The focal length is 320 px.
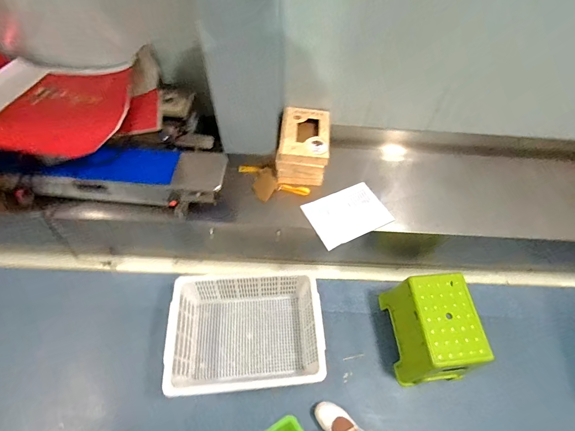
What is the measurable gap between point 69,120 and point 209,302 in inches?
30.28

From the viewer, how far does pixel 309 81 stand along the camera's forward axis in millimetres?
1172

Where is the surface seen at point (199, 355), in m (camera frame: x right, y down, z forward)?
(-0.319, 0.517, 1.214)

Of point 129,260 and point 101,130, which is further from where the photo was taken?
point 129,260

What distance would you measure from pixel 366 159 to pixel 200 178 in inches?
28.34

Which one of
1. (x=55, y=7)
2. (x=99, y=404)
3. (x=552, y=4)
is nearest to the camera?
(x=552, y=4)

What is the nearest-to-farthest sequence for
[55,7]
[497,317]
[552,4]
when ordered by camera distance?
1. [552,4]
2. [55,7]
3. [497,317]

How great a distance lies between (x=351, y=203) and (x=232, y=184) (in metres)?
0.465

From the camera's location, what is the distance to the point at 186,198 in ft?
3.462

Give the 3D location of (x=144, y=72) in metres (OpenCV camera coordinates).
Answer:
(-0.448, -0.454, 1.051)

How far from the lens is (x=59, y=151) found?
3.364 feet

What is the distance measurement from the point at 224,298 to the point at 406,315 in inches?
27.59

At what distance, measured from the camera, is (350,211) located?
1.172 metres

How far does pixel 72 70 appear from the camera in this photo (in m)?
1.142

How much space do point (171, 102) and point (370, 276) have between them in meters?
1.038

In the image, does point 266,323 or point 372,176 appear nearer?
point 266,323

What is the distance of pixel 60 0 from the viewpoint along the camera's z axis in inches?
40.40

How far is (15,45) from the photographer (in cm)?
106.6

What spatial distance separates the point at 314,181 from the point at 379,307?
59.1cm

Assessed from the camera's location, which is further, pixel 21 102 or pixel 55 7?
pixel 55 7

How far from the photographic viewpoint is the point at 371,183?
1462 mm

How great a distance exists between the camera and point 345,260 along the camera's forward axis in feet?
4.628

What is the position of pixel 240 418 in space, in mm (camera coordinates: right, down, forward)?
(-162, 720, 1156)
